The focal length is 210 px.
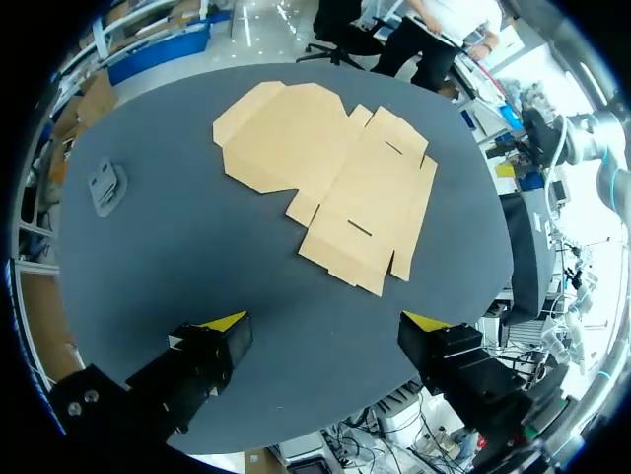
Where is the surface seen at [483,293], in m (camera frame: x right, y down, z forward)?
(0.414, 0.130, 0.413)

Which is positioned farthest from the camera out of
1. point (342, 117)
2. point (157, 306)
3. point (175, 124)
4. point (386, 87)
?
point (386, 87)

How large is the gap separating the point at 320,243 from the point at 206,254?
0.16m

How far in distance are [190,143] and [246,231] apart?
17.8cm

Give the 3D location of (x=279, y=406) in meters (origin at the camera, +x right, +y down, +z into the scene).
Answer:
(-0.067, 0.241, 0.234)

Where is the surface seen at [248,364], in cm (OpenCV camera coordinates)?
(-10.2, 16.4, 23.4)

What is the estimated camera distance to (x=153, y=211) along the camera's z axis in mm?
220

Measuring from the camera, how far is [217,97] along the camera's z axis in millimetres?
271

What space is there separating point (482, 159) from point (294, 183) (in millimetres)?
674

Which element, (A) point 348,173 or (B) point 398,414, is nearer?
(A) point 348,173

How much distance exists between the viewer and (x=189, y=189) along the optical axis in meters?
0.24

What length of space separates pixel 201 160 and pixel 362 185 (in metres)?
0.26

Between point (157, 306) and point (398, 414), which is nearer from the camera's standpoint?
point (157, 306)

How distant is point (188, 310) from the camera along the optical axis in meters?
0.22

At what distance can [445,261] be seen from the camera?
370 mm

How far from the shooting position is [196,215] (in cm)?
24.3

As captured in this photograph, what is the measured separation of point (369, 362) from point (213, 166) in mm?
384

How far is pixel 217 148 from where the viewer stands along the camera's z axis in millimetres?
263

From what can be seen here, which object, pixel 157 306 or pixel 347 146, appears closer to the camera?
pixel 157 306

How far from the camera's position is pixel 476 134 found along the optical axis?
210.7 cm

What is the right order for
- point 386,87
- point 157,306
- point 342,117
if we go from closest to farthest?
point 157,306 < point 342,117 < point 386,87

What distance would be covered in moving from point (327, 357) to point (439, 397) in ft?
5.91

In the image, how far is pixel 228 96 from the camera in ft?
0.91
